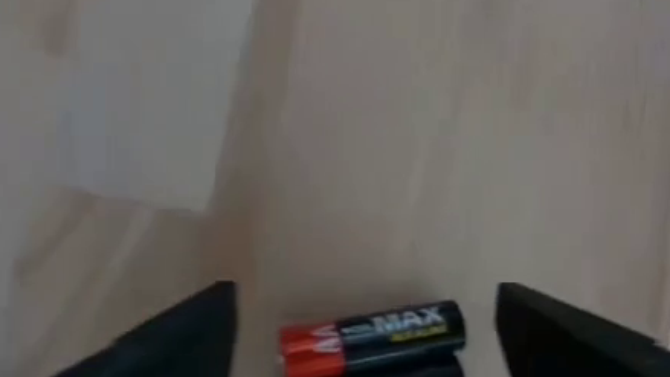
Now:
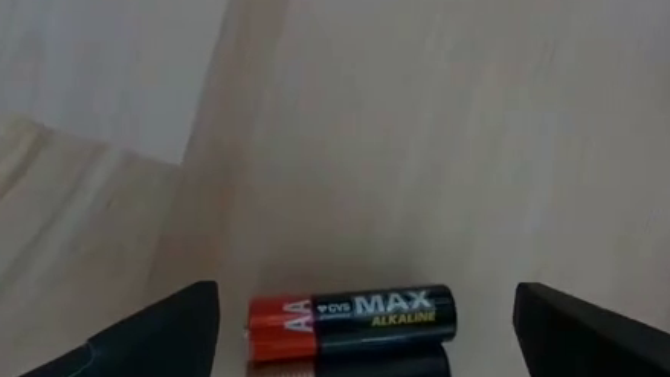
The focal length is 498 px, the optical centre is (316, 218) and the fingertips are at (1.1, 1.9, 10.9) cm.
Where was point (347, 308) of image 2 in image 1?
[368, 328]
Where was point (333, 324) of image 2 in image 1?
[357, 343]
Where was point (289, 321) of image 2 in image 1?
[317, 344]
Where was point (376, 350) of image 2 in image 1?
[396, 363]
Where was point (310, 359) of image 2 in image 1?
out of view
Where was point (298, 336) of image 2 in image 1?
[327, 357]
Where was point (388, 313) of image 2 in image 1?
[404, 329]
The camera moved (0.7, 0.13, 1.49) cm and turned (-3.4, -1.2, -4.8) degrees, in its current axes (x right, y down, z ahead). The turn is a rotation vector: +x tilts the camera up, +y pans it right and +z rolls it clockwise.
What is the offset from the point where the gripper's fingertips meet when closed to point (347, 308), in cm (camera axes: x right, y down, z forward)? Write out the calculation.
In image 1: (368, 328)
Lens distortion: small
With the camera's turn undone = (368, 328) rotated by (3.4, 1.2, 4.8) degrees = (370, 302)
Disparity in x = 370 - 347 = 23 px
Pixels from centre = 370 - 316 = 54 px
Depth = (focal length × move right - pixels from centre × move ahead) / disparity = (498 × 0.7 - 54 × 1.49) / 23 = (348.6 - 80.46) / 23 = 268.14 / 23 = 11.7 cm
Right of the camera = (x - centre x) × depth / focal length = (347 - 316) × 11.7 / 498 = 0.7 cm
Down from the camera = (y - centre y) × depth / focal length = (308 - 218) × 11.7 / 498 = 2.1 cm
From the fingertips = (right, down, depth) - fingertips = (0.7, 2.1, 11.7) - (1.1, 1.9, 10.9) = (-0.4, 0.2, 0.8) cm
Between the fingers? maybe
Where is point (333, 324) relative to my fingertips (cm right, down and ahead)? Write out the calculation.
In image 1: (357, 343)
Lens distortion: small
With the camera's turn undone = (357, 343) rotated by (3.4, 1.2, 4.8) degrees = (358, 316)
Disparity in x = 358 - 333 = 25 px
Pixels from centre = 358 - 316 = 42 px
Depth = (focal length × move right - pixels from centre × move ahead) / disparity = (498 × 0.7 - 42 × 1.49) / 25 = (348.6 - 62.58) / 25 = 286.02 / 25 = 11.4 cm
Right of the camera = (x - centre x) × depth / focal length = (333 - 316) × 11.4 / 498 = 0.4 cm
Down from the camera = (y - centre y) × depth / focal length = (324 - 218) × 11.4 / 498 = 2.4 cm
From the fingertips = (right, down, depth) - fingertips = (0.4, 2.4, 11.4) - (1.1, 1.9, 10.9) = (-0.7, 0.5, 0.5) cm
Between the fingers? yes
